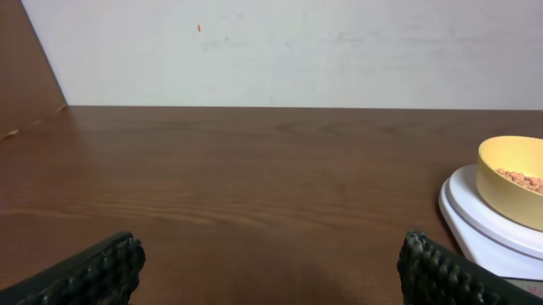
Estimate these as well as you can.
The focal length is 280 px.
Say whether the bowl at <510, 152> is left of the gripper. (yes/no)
no
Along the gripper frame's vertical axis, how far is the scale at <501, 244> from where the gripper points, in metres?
The gripper should go 0.121 metres down.
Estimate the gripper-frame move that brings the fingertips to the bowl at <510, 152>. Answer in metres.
The gripper should go 0.274 metres right, 0.066 metres down and 0.213 metres forward.
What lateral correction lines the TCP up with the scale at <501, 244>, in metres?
Should be 0.218 metres right.
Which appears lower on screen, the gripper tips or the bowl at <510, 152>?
The gripper tips are lower in the image.
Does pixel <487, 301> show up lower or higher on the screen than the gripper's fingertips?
Pixel <487, 301> is lower in the camera image.
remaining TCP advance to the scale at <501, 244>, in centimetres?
Roughly 12.5 centimetres.
